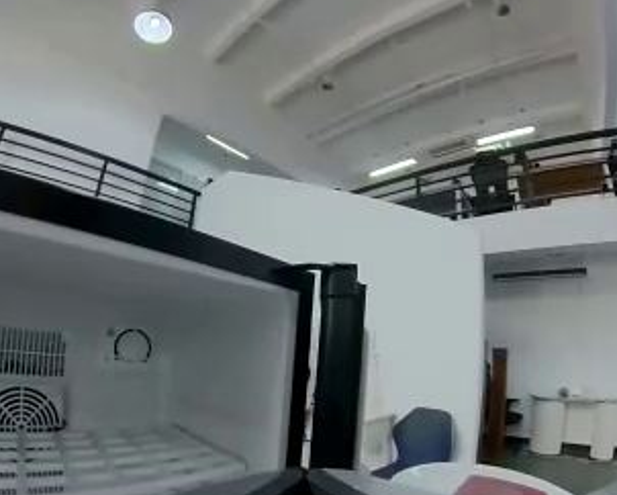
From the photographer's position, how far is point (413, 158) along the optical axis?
6.29m

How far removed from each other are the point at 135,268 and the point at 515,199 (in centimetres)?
389.4

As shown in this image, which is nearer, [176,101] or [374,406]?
[374,406]

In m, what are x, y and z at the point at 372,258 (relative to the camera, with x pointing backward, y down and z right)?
(-2.416, 0.080, 0.505)

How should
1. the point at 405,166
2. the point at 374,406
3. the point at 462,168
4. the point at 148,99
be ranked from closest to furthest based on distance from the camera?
the point at 374,406 → the point at 462,168 → the point at 148,99 → the point at 405,166

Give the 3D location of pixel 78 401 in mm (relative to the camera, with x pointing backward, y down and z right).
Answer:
(-261, 156, -255)

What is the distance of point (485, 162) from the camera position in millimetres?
3555

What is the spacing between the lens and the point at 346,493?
70 millimetres

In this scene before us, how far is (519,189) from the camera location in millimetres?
3130

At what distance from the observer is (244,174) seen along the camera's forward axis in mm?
4055

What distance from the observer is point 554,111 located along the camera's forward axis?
476.3cm

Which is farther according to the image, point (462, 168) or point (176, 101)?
point (176, 101)

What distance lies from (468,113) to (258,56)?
12.760 feet

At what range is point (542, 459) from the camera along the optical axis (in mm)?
2369

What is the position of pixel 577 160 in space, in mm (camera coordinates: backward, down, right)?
(-2924, -1146, 3010)

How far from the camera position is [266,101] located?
19.174 ft

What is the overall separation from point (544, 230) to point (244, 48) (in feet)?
16.65

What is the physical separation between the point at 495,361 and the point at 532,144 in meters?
2.55

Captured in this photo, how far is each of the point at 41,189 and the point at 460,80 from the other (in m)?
6.16

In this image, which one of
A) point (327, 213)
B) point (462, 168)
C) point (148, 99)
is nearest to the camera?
point (327, 213)

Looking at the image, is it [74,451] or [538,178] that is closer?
[74,451]

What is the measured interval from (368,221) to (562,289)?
2589 millimetres

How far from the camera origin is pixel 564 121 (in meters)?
4.74
